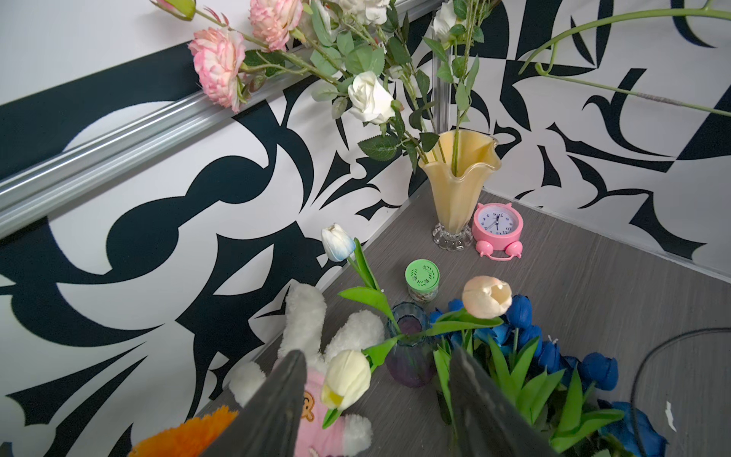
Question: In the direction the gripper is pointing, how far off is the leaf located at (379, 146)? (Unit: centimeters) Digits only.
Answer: 28.6

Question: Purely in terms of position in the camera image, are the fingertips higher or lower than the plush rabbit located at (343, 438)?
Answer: Higher.

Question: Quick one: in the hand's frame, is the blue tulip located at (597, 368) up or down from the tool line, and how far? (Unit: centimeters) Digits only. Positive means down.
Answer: 23.6

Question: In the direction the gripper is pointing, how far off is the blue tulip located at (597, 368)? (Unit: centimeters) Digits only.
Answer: 16.0

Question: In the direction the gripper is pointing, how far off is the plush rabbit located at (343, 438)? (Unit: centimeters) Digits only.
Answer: 12.7

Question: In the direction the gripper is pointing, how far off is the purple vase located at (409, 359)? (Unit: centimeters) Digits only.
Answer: 17.7

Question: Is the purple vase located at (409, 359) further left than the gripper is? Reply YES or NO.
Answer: NO.

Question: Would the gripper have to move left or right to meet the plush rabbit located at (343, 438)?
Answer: left

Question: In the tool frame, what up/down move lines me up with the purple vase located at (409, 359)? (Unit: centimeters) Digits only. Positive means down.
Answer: 24.1

